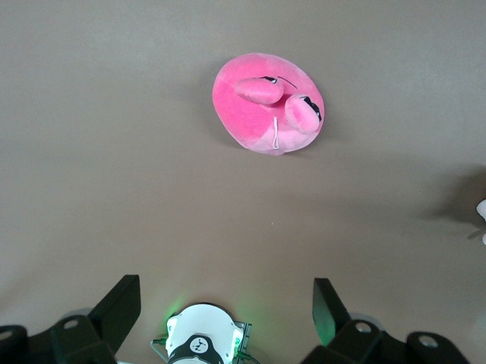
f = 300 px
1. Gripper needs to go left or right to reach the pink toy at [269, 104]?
right
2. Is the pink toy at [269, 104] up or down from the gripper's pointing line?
up
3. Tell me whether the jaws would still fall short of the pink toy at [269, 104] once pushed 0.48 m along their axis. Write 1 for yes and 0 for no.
0
